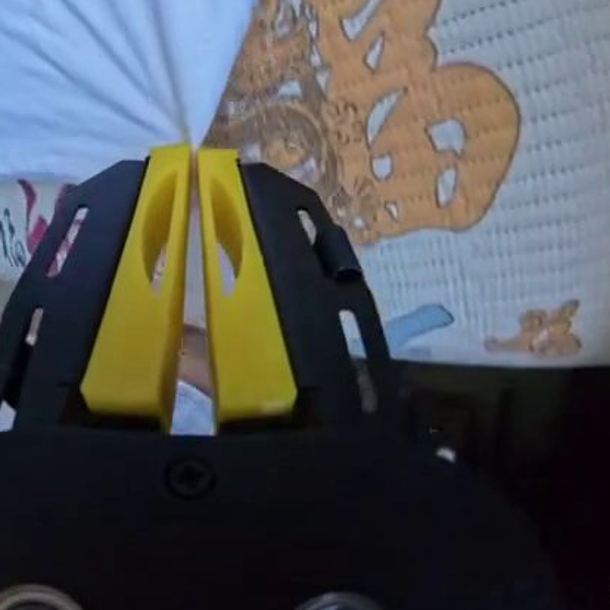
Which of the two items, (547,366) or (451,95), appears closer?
(451,95)

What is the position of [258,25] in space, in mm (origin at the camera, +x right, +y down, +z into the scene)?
(-18, -139, 176)

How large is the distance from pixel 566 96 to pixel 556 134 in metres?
0.018

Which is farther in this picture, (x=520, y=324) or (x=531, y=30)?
(x=520, y=324)

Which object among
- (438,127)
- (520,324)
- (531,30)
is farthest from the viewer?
(520,324)

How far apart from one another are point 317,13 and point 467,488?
0.628 ft

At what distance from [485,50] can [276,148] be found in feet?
0.397

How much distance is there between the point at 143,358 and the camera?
67mm

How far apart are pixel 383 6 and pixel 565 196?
4.85 inches

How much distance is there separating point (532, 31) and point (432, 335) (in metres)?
0.174

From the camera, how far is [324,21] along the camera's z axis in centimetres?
16.4

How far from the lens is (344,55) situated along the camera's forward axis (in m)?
0.173

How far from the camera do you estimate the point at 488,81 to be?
0.159 m

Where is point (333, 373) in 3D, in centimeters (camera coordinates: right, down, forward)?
(0.5, 1.2, 7.3)

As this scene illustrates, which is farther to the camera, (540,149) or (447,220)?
(447,220)

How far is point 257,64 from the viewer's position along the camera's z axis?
0.190 meters

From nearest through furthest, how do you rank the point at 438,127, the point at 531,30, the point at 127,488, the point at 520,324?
the point at 127,488, the point at 531,30, the point at 438,127, the point at 520,324

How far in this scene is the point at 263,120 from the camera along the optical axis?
21.1 centimetres

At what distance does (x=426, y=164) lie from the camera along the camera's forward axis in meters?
0.196

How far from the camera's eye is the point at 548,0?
0.128m

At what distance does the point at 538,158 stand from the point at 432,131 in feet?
0.172

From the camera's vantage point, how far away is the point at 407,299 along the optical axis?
0.815 ft

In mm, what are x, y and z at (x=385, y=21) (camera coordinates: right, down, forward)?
(43, -121, 156)
